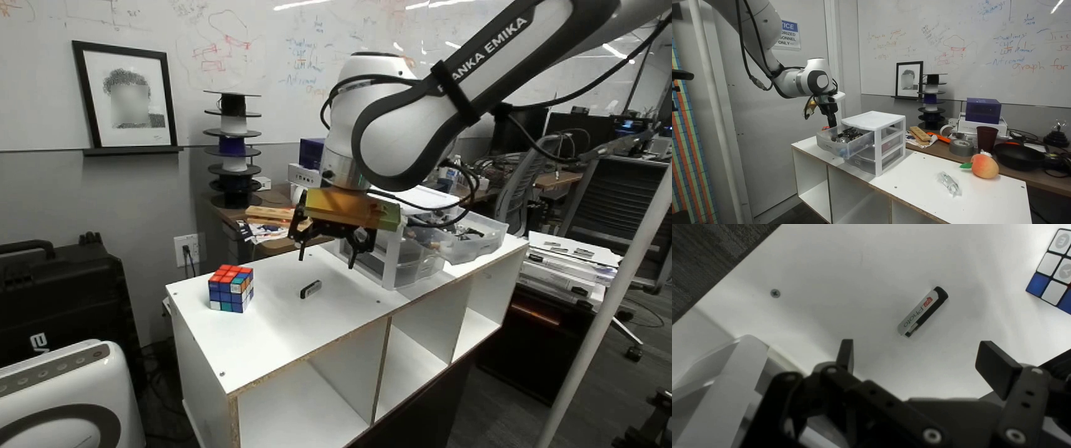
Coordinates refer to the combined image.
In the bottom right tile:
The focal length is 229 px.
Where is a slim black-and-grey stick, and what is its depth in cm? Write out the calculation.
Pixel: (923, 312)
Edge pixels: (900, 334), (943, 289)
Apparent size = √((943 − 900)² + (334 − 289)²) = 62 px
Physical size ≈ 5.7 cm
Distance = focal length × physical size ÷ apparent size = 229 × 5.7 ÷ 62 = 21.1 cm
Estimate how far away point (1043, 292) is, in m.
0.204
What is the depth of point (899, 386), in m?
0.272
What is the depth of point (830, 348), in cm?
23.1
